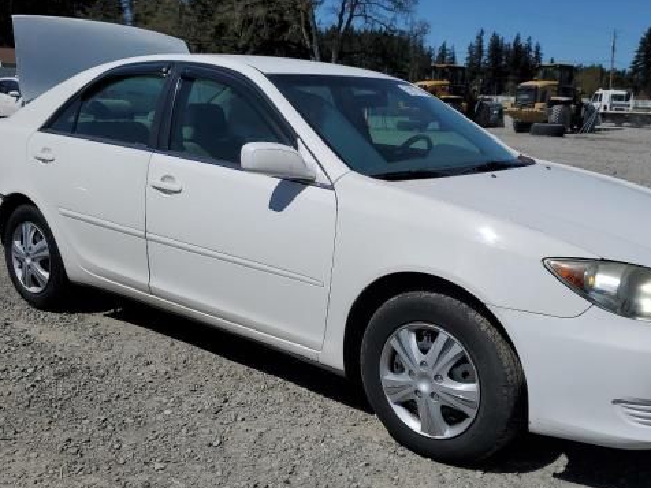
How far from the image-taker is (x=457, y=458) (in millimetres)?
2949

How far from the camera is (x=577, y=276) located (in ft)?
8.62

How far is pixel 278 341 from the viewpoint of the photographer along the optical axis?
11.4 feet

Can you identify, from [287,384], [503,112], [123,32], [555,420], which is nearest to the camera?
[555,420]

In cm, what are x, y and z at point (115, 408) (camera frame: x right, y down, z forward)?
(-99, 78, 357)

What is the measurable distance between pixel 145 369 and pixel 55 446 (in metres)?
0.86

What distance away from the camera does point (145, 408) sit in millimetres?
3575

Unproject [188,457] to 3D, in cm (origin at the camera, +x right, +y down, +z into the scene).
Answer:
(-57, 89, 311)

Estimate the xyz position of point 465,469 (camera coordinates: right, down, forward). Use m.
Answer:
(0.57, 0.92, 3.00)

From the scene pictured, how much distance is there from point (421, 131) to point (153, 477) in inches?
85.6

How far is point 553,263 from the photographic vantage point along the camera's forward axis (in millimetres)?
2661

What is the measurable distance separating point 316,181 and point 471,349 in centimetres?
101

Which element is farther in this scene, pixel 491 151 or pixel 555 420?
pixel 491 151

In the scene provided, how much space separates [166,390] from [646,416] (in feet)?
7.49

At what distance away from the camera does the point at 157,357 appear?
420cm

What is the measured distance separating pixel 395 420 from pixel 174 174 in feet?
5.46

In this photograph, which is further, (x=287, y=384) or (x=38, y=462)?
(x=287, y=384)

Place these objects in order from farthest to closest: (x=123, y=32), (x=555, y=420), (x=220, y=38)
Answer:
(x=220, y=38) → (x=123, y=32) → (x=555, y=420)

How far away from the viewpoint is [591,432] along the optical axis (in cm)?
265

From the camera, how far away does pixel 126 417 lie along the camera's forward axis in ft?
11.4

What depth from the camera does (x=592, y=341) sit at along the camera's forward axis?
2.56 meters

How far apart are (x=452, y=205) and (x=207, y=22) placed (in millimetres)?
54997

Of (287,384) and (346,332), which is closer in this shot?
(346,332)
